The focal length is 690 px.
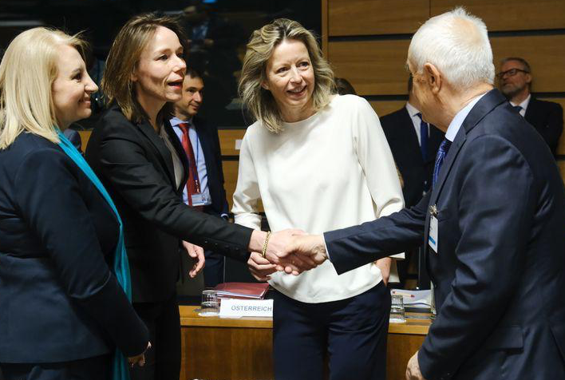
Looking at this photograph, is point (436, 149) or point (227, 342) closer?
point (227, 342)

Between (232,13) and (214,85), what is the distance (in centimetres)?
64

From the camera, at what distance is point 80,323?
1624 millimetres

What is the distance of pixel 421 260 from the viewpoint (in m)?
3.19

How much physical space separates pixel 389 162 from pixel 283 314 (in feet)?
1.95

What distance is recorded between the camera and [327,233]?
209 centimetres

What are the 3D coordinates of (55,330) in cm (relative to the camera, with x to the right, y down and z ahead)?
(-53, 33, 159)

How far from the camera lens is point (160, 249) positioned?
2.10 metres

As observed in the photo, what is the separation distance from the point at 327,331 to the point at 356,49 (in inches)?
147

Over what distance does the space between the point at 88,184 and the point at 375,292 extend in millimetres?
977

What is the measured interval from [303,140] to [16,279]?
103 centimetres

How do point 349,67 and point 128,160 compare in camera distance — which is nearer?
point 128,160

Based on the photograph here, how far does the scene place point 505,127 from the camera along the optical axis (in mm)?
1524

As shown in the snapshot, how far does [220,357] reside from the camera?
265cm

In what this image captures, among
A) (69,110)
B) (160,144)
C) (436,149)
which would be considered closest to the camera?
(69,110)

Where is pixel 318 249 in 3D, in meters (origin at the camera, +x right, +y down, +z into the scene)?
(0.11, 0.18, 2.11)

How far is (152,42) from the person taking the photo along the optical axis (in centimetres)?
211

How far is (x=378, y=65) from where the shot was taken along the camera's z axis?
5.55 metres

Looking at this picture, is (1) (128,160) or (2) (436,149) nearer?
(1) (128,160)

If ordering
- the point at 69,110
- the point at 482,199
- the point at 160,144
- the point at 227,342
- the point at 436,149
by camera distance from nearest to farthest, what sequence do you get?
1. the point at 482,199
2. the point at 69,110
3. the point at 160,144
4. the point at 227,342
5. the point at 436,149

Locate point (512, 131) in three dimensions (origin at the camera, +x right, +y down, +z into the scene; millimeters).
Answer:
(505, -129, 1519)

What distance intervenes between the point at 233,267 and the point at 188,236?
1.12 metres

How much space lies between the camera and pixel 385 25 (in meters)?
5.53
